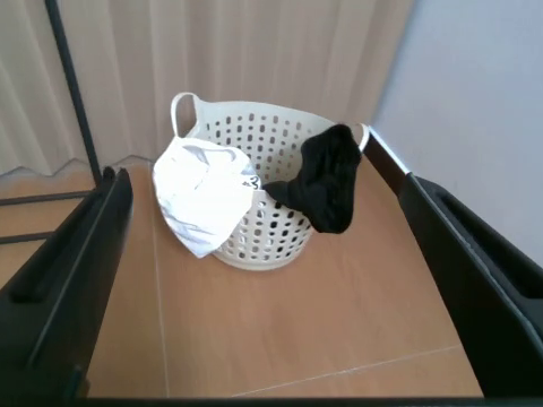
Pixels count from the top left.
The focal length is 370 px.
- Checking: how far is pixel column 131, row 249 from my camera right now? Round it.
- 1.00 m.
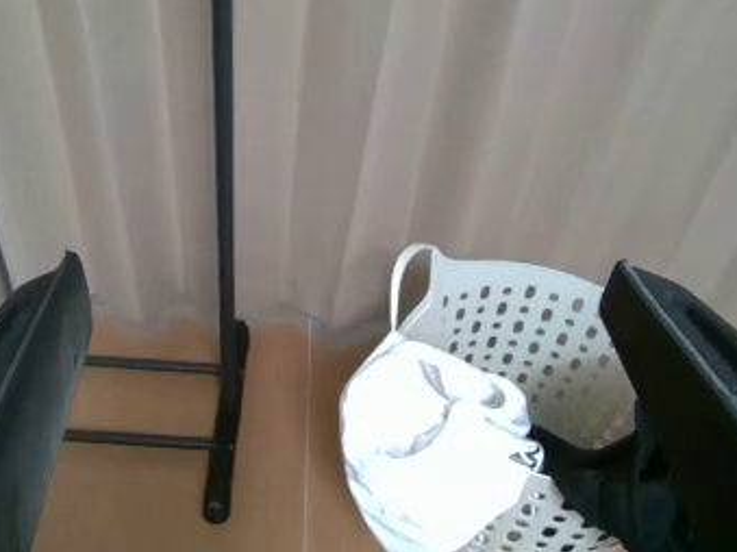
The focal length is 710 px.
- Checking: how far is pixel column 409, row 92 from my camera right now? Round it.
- 1.04 m.
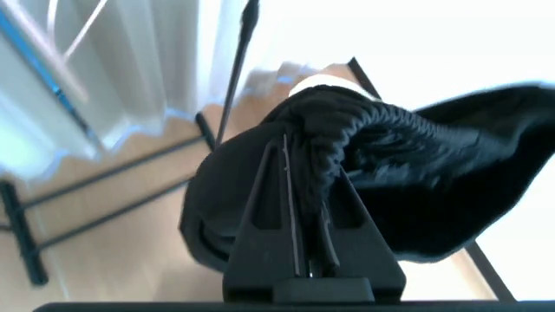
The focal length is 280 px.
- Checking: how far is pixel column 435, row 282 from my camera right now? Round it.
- 1.38 m.
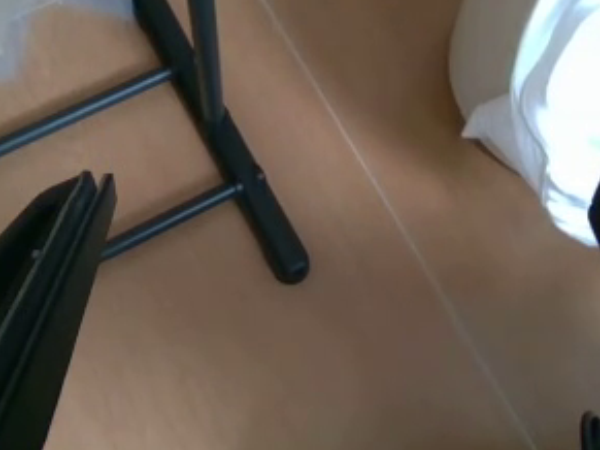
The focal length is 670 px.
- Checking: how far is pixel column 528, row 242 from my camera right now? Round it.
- 0.79 m.
